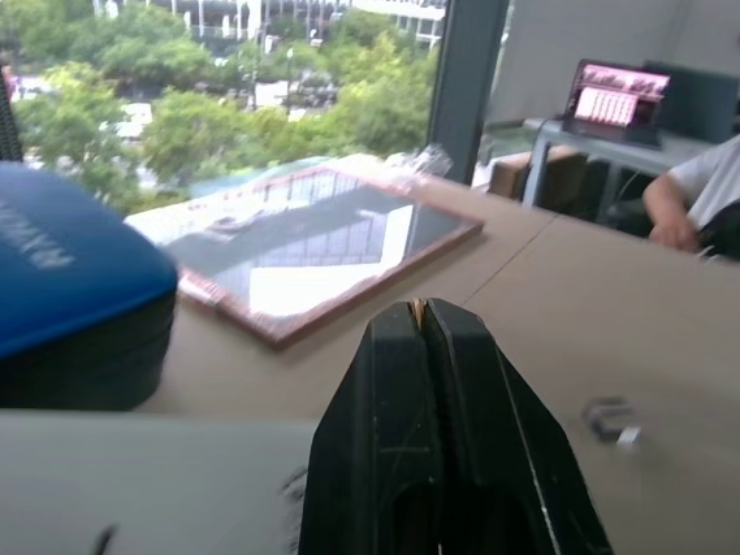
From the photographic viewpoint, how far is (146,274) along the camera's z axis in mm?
317

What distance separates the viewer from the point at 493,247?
0.65 m

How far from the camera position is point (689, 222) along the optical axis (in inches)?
39.85

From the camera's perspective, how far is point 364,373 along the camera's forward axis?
72 millimetres

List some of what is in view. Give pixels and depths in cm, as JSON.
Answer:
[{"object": "person", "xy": [722, 172], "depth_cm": 103.0}]

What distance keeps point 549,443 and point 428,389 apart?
0.054 feet

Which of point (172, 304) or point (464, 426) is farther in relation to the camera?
point (172, 304)

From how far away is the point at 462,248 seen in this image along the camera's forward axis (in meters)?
0.63

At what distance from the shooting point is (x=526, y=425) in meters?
0.06

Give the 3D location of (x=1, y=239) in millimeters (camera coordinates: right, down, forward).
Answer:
(-220, -23, 303)

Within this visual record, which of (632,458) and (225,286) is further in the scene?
(225,286)

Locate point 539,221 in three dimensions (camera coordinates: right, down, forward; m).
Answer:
(0.244, -0.081, 0.741)

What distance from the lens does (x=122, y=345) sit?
299 mm

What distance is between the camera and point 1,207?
33.2 centimetres

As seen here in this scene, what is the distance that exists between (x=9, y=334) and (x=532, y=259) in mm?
538

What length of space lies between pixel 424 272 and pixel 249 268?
0.19m

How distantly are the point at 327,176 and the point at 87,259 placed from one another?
0.49 meters
